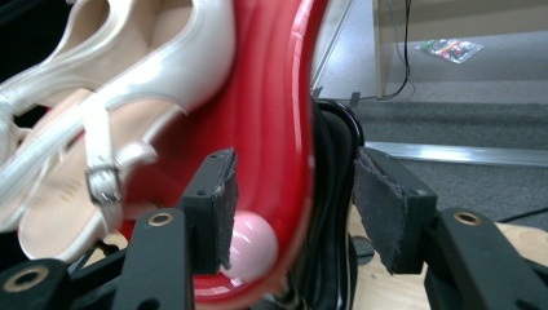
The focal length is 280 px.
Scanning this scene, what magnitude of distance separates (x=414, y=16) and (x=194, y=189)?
1689mm

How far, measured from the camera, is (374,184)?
8.8 cm

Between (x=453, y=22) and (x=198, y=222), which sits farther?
(x=453, y=22)

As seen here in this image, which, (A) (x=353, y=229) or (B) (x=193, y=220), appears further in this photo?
(A) (x=353, y=229)

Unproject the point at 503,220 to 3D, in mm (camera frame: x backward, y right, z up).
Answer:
(-1059, 875, -250)

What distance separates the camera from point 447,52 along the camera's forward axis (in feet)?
5.687

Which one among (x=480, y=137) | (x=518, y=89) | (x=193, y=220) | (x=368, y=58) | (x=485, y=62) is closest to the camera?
(x=193, y=220)

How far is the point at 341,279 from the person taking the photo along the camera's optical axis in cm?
30.5

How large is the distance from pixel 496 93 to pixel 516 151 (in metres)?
0.385

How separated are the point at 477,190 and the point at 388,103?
0.649 meters

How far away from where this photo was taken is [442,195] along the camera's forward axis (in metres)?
1.187

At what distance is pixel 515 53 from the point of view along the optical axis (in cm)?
155.6

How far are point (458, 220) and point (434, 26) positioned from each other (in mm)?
1693

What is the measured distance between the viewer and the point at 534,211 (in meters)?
1.052

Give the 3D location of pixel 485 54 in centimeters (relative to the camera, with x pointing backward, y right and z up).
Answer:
(-162.0, 123.2, 58.1)

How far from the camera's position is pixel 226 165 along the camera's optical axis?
0.292 ft

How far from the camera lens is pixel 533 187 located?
3.616ft
